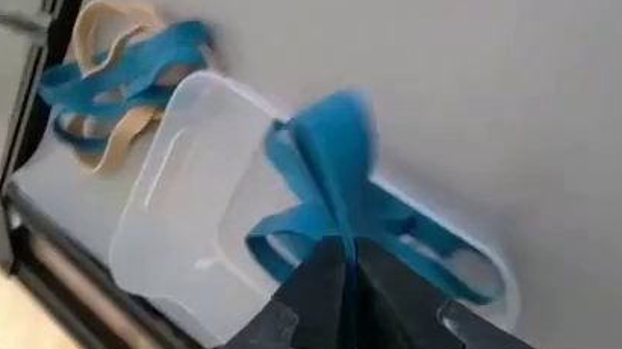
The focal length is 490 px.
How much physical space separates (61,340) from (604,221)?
0.425 m

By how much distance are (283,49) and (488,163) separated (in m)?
0.147

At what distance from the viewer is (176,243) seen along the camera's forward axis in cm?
36.7

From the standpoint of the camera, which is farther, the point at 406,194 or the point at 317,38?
the point at 317,38

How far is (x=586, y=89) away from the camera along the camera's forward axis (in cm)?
24.3

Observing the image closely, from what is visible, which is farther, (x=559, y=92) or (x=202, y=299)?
(x=202, y=299)

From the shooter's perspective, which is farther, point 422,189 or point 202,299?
point 202,299

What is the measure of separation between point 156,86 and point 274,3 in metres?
0.102

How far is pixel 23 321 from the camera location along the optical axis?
1.473 feet

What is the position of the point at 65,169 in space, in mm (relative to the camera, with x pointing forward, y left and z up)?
(413, 210, 4)

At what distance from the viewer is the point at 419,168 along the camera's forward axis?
0.283 metres

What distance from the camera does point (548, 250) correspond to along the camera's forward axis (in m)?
0.253

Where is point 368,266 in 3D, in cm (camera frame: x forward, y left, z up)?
(8.9, -1.0, -1.7)

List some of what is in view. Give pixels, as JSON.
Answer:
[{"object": "clear basket", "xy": [192, 203]}, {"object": "blue band", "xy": [335, 227]}]

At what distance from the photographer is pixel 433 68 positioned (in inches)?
10.91

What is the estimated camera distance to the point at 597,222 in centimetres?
24.3

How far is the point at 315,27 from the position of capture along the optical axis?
12.19 inches

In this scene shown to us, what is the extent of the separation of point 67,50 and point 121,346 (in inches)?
9.87
